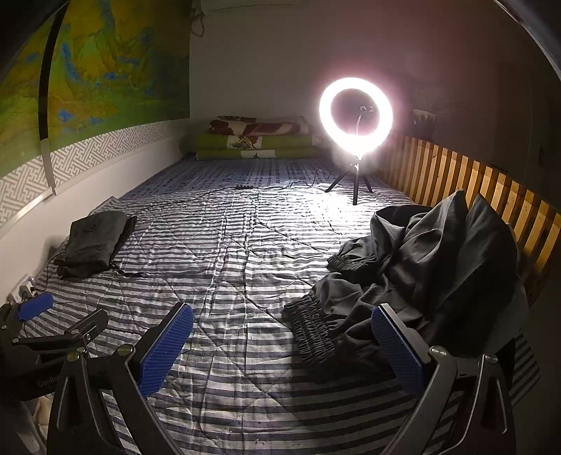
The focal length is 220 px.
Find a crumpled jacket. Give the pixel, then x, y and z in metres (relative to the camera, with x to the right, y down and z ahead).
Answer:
(421,273), at (0.202, 0.049, 0.263)

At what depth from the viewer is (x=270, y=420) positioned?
19.9cm

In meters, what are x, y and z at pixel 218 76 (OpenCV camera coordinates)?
(-0.549, -1.423, 1.427)

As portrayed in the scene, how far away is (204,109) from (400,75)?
1590 mm

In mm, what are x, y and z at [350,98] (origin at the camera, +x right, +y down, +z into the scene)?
(245, -501, 614)

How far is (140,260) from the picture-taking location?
0.462 m

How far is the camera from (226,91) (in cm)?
151.3

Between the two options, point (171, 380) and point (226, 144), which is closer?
point (171, 380)

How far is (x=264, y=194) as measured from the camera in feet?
2.608

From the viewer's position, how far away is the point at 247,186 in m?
0.881

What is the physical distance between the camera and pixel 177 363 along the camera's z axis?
0.260 meters

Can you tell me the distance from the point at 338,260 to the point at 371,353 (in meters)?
0.255

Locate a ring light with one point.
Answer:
(356, 117)

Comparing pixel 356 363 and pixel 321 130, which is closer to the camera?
pixel 356 363

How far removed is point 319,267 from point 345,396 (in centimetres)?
27.3

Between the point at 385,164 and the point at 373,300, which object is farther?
the point at 385,164

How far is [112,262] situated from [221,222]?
346 mm

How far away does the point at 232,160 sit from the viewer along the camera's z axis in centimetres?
139.9

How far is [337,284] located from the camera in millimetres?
348
